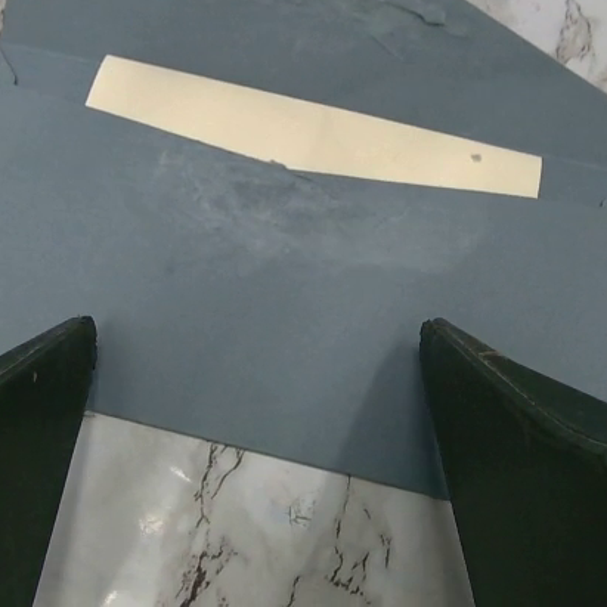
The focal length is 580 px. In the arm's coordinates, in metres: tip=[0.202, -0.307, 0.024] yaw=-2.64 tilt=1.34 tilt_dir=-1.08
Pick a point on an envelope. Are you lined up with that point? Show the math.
Envelope: pixel (259, 293)
Where the gripper would land if lowered straight down: (257, 344)
Error right in the picture ≈ 0.000 m
Error up in the picture ≈ 0.015 m
Picture right, in the arm's axes = (cos(yaw), sin(yaw)) = (cos(-2.64), sin(-2.64)) = (-0.877, -0.481)
Picture up, in the arm's axes = (-sin(yaw), cos(yaw)) = (0.481, -0.877)
Move = error right × picture right + error up × picture up = 0.000 × (-0.877, -0.481) + 0.015 × (0.481, -0.877) = (0.007, -0.013) m
Goal = tip + move = (0.202, -0.307) + (0.007, -0.013) = (0.209, -0.320) m
Distance to move = √(0.007² + (-0.013)²) = 0.015 m
Lined up (within 0.02 m)? 0.015 < 0.02, so yes
